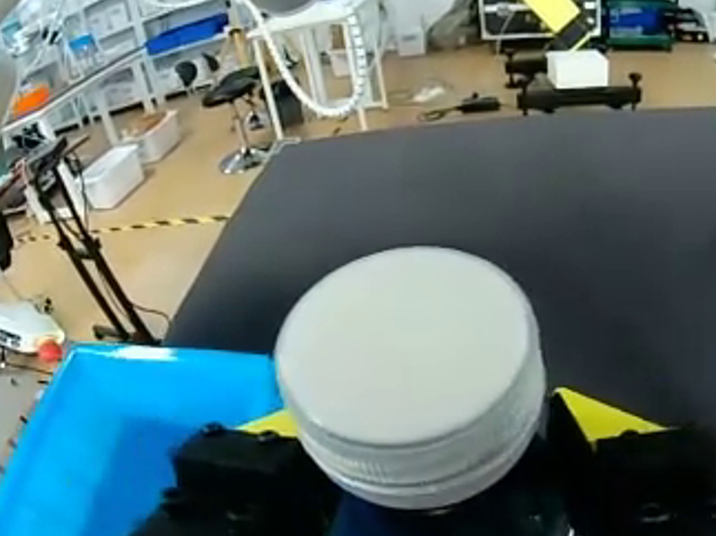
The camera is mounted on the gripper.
Let me know how far beyond pixel column 404, row 366 pixel column 96, row 397 sits along the viewing direction. [centimeters] Just the number.
Answer:
22.1
Is the distance from the camera to pixel column 499, row 83 smaller than the distance from the camera to pixel column 544, row 275? (yes/no)
Answer:
No
distance from camera to pixel column 679, row 134 (centimeters)? Just the number.
Answer:
45.3
